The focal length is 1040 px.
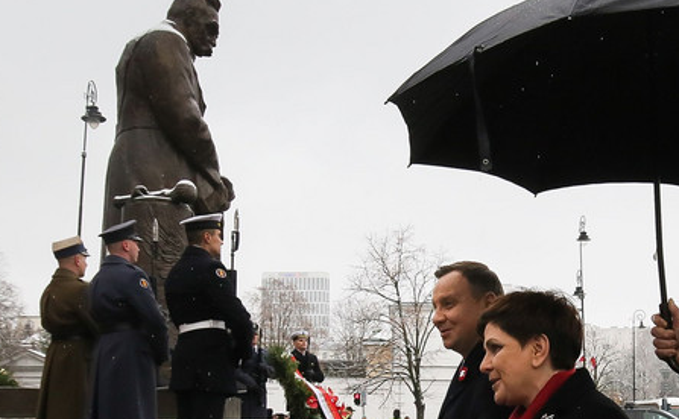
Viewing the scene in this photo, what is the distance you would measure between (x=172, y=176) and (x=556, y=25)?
22.1ft

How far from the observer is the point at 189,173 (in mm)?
9833

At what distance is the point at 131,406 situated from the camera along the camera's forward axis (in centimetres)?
678

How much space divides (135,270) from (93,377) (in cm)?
78

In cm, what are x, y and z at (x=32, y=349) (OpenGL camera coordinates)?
(-1900, -870, -6351)

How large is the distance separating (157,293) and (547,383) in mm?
6894

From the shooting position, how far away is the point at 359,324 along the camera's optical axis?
57.4 meters

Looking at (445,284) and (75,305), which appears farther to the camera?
(75,305)

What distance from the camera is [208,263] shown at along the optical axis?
668 cm

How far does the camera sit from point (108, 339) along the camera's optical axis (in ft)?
22.7

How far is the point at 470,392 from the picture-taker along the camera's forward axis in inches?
144

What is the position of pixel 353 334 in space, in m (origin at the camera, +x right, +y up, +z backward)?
(0.86, -7.86, -64.90)

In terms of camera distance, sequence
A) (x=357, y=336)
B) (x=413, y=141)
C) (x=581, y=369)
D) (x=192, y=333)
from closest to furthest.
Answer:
(x=581, y=369) < (x=413, y=141) < (x=192, y=333) < (x=357, y=336)

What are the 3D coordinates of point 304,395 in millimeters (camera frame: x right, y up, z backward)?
(-350, -1866, -10348)

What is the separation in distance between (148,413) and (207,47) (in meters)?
4.38

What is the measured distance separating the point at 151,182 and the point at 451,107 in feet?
18.8

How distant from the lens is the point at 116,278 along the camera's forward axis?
22.6 feet

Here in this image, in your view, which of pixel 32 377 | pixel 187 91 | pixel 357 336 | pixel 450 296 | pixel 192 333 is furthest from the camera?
pixel 357 336

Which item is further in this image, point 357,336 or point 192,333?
point 357,336

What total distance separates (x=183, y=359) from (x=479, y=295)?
10.4ft

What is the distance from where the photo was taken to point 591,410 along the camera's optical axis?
277 cm

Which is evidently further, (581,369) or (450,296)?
(450,296)

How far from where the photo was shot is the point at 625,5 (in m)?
3.25
